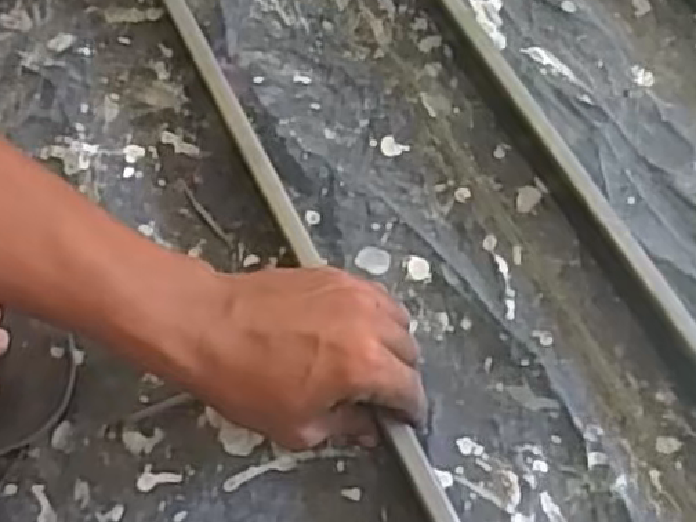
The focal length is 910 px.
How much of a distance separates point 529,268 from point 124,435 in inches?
9.71

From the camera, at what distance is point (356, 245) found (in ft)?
1.83

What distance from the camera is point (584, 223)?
21.69 inches

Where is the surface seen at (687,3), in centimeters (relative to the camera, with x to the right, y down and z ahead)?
(24.8, -18.7, 62.9)

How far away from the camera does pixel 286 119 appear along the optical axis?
593 millimetres

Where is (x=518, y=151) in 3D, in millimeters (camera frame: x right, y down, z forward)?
(112, -72, 583)

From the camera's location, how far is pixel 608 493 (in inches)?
19.61

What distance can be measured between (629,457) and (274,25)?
36.2 cm

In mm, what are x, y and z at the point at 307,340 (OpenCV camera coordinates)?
(-18, 35, 436)

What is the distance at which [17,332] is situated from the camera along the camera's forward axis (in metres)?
0.53

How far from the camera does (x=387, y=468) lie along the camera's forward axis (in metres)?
0.52

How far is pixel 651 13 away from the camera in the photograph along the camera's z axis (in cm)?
62.5

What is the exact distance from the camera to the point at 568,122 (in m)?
0.58

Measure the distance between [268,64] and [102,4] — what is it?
0.423 feet

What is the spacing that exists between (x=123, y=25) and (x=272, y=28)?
0.339ft

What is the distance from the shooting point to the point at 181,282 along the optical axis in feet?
1.44
